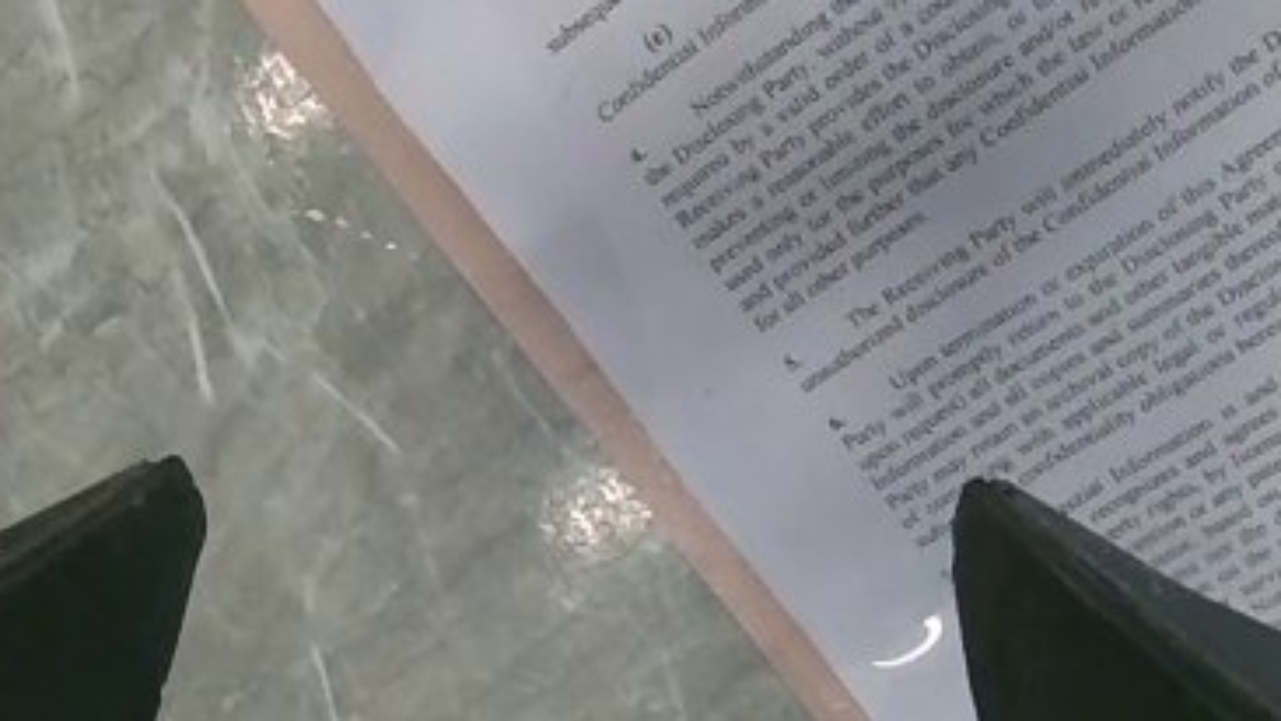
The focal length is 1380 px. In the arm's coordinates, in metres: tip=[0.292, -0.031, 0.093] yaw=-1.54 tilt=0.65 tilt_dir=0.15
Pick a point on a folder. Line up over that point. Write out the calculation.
Folder: at (561, 365)
Where the gripper would land: (635, 334)
Offset right in the picture ≈ -0.013 m
Offset up in the picture ≈ -0.006 m
Picture right, in the arm's axes = (cos(yaw), sin(yaw)) = (cos(-1.54), sin(-1.54)) = (0.031, -1.000)
Picture up, in the arm's axes = (-sin(yaw), cos(yaw)) = (1.000, 0.031)
Move = offset right × picture right + offset up × picture up = -0.013 × (0.031, -1.000) + (-0.006) × (1.000, 0.031) = (-0.006, 0.013) m
Goal = tip + move = (0.292, -0.031) + (-0.006, 0.013) = (0.286, -0.018) m
Length of the move = √((-0.006)² + 0.013²) = 0.014 m
Lined up to begin with (within 0.02 m)? 0.014 < 0.02, so yes
